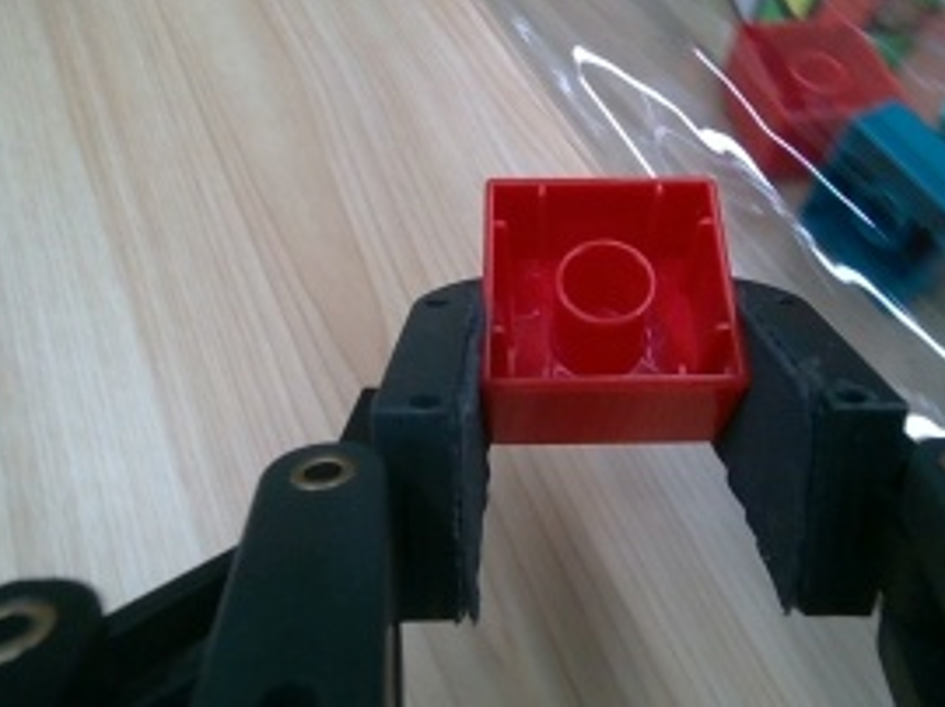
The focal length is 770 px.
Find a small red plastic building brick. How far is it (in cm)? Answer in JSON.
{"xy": [631, 397], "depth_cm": 8.1}
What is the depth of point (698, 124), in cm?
19.1
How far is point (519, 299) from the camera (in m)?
0.093
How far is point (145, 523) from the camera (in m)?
0.132
